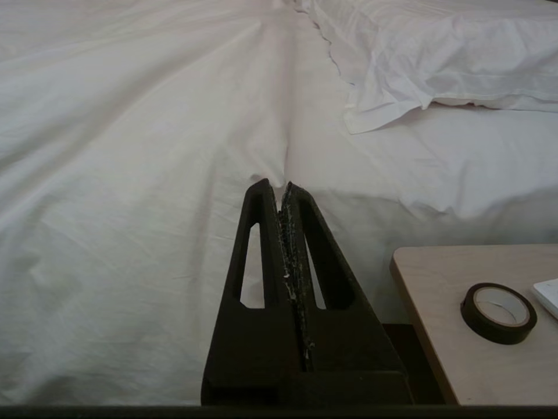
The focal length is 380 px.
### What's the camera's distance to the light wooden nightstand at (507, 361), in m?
About 0.319 meters.

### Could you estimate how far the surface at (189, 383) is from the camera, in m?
Depth: 0.369 meters.

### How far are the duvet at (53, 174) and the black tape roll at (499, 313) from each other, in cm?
Around 43.0 centimeters.

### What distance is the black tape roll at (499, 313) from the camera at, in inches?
Around 13.5 inches.

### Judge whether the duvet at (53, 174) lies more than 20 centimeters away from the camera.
yes

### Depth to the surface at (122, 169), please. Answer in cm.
Its depth is about 35.4 centimeters.

